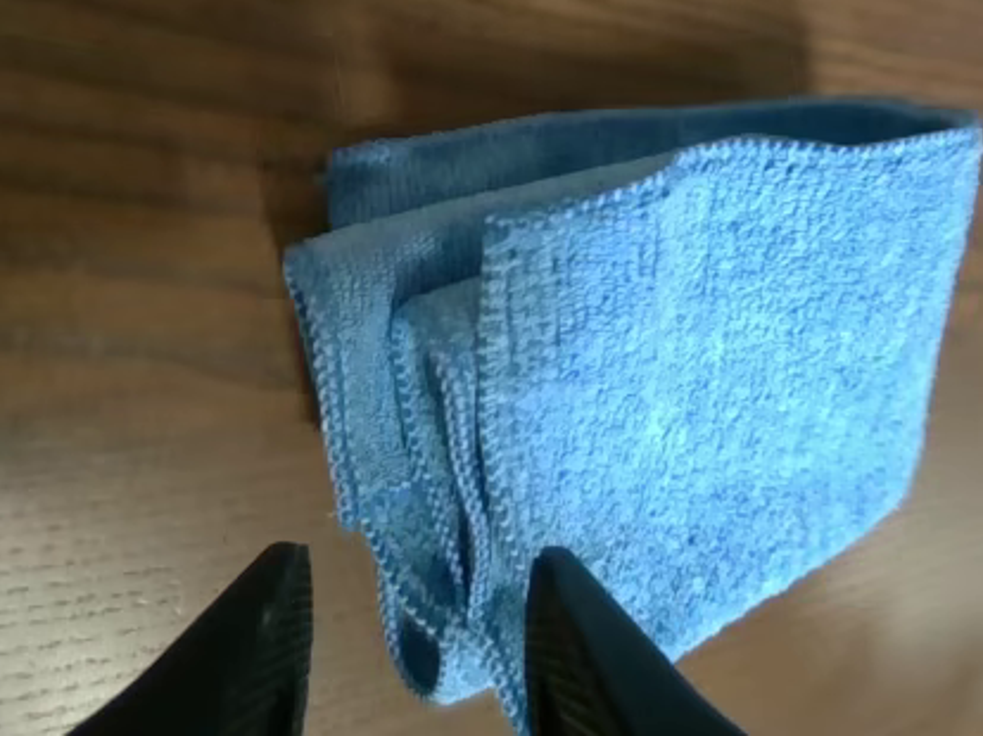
How distant is the blue cloth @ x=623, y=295 from the gripper fingertips? Tell me briefly.
Looks like 65 mm.

